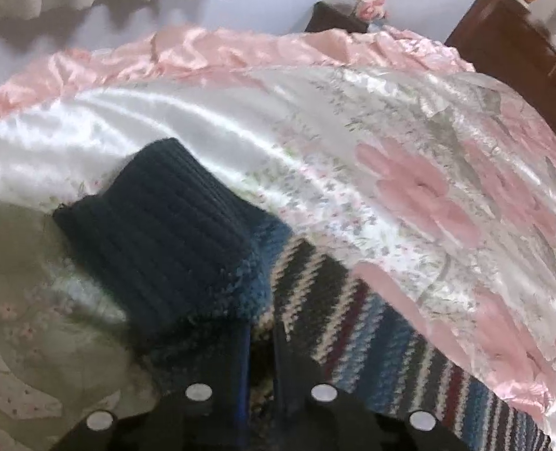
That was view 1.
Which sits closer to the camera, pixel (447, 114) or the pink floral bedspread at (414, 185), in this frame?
The pink floral bedspread at (414, 185) is the nearer one.

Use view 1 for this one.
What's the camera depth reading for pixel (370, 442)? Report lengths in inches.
Approximately 2.2 inches.

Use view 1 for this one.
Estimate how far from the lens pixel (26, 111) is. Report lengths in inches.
Around 5.6 inches.

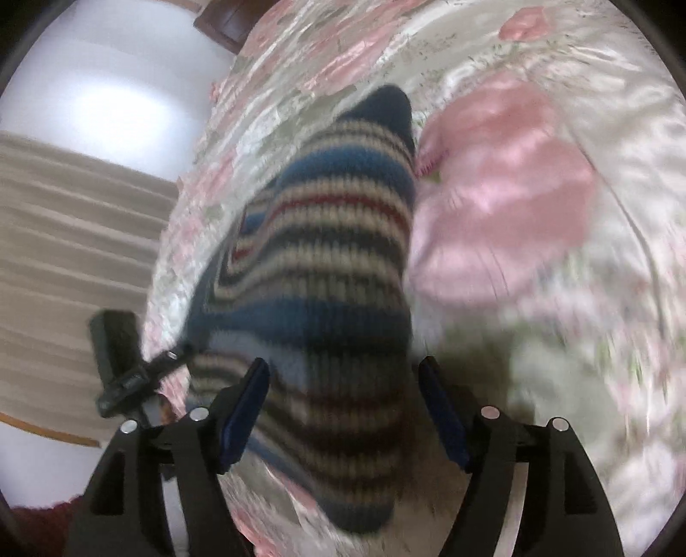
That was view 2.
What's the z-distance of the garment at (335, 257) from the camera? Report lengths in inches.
The camera is 4.6 inches from the garment at (335, 257).

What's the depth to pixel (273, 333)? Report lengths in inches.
It's roughly 5.1 inches from the lens.

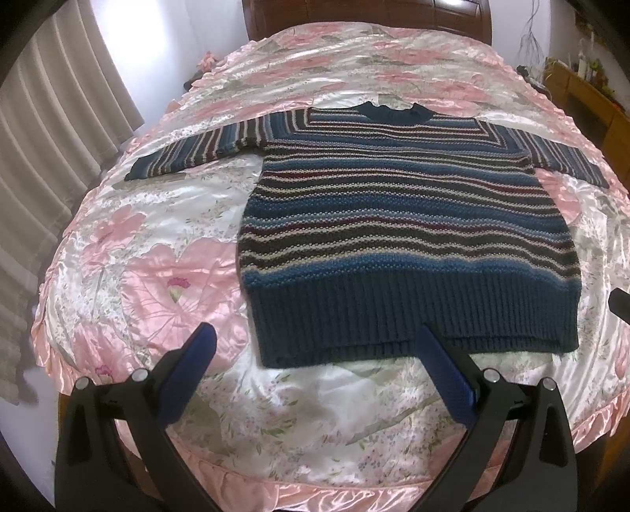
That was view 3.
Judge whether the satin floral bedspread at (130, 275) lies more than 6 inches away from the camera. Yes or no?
Yes

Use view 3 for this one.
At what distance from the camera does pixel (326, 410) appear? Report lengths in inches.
Roughly 7.1 inches.

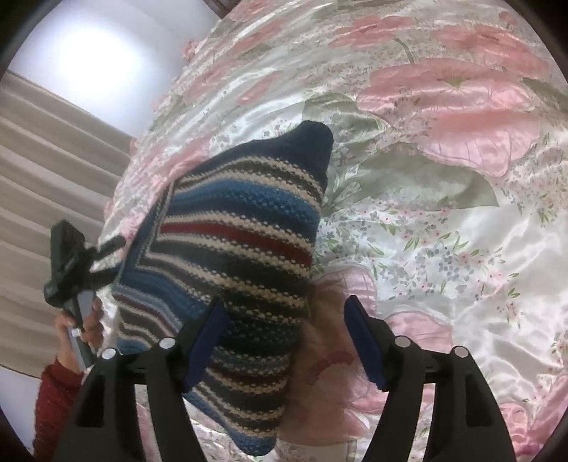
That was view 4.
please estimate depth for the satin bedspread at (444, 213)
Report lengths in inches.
Around 5.4 inches.

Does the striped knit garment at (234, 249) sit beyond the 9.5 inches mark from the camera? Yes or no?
No

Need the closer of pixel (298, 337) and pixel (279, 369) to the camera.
Closer: pixel (279, 369)

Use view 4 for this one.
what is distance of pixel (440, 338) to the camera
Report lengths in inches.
Approximately 4.5 inches.

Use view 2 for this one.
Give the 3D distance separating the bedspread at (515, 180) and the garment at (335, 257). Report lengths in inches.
Somewhere around 4.1 inches.

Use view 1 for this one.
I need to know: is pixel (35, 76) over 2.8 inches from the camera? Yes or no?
Yes

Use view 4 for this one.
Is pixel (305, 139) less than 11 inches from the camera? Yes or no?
Yes

